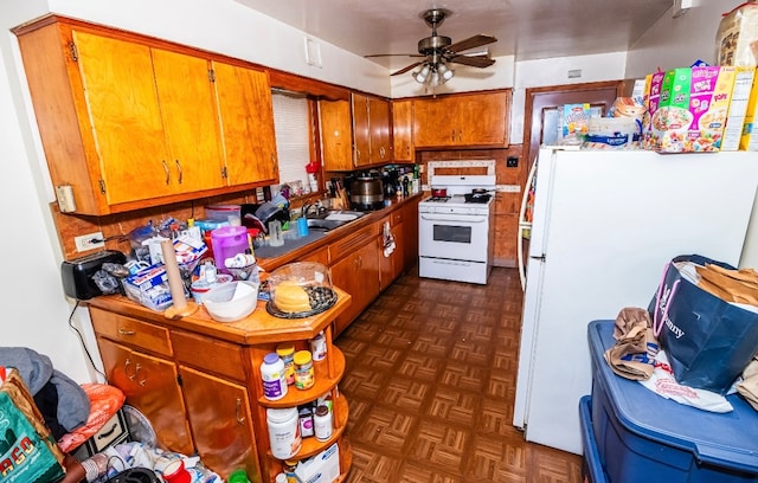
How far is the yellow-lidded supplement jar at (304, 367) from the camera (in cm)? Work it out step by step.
Endpoints: (303, 349), (305, 389)
Actual size ≈ 15.9 cm
Apparent size = √((305 − 303)² + (389 − 349)²) = 40 px
Focal length ≈ 360 px
Depth = focal length × actual size ÷ apparent size = 360 × 15.9 ÷ 40 = 143.1 cm
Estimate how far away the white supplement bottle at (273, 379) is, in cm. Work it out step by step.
Endpoints: (270, 352), (276, 400)
Actual size ≈ 18.5 cm
Apparent size = √((276 − 270)² + (400 − 352)²) = 48 px
Depth = focal length × actual size ÷ apparent size = 360 × 18.5 ÷ 48 = 138.8 cm
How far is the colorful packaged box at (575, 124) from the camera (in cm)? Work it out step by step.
Endpoints: (575, 103), (575, 145)
Actual size ≈ 20.2 cm
Apparent size = 145 − 103 = 42 px
Depth = focal length × actual size ÷ apparent size = 360 × 20.2 ÷ 42 = 173.1 cm
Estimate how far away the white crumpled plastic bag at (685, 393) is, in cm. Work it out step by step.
Endpoints: (654, 356), (730, 412)
Actual size ≈ 29.9 cm
Apparent size = √((730 − 654)² + (412 − 356)²) = 94 px
Depth = focal length × actual size ÷ apparent size = 360 × 29.9 ÷ 94 = 114.5 cm
